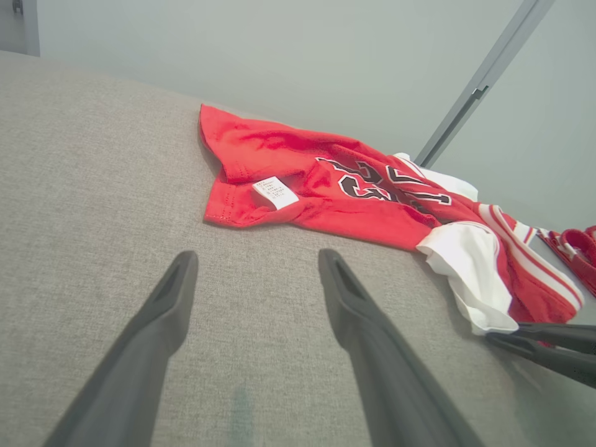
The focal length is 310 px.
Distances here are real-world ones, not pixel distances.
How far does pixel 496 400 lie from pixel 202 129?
1.052ft

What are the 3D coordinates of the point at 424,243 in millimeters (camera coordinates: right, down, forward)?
(108, 17, 280)

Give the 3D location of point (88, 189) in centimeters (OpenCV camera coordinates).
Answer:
(-14.2, -2.3, 19.2)

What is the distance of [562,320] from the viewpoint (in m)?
0.256

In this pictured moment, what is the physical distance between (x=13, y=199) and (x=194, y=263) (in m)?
0.159

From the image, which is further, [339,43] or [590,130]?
[590,130]

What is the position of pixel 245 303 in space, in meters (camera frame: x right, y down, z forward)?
(-0.032, 0.048, 0.183)

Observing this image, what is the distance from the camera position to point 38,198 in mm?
172

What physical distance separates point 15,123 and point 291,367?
0.901 ft

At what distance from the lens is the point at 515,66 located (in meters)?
0.766

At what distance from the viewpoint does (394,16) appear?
2.105 ft

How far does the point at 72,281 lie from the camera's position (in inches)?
5.84

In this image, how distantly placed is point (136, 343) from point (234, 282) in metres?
0.125

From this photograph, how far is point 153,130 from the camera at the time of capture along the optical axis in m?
0.277

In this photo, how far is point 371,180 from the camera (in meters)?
0.363

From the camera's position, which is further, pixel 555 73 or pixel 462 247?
pixel 555 73

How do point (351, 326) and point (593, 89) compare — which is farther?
point (593, 89)

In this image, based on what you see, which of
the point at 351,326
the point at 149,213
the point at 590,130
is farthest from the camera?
the point at 590,130

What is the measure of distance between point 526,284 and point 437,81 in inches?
24.87

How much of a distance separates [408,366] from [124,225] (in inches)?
7.05

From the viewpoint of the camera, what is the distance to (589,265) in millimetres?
404

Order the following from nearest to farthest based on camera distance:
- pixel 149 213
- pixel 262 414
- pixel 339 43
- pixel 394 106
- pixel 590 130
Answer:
pixel 262 414 < pixel 149 213 < pixel 339 43 < pixel 394 106 < pixel 590 130

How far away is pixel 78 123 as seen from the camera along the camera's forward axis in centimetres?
24.1
